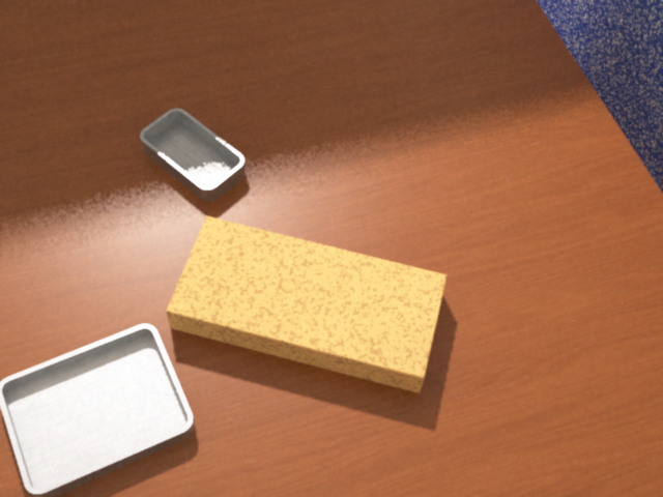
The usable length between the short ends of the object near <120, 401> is 11.3 cm.
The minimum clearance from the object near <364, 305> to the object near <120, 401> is 1.1 cm.
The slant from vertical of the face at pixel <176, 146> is 90 degrees.
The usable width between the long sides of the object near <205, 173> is 4.3 cm.
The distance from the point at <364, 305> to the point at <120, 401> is 19.2 cm.
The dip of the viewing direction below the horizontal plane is 58 degrees.
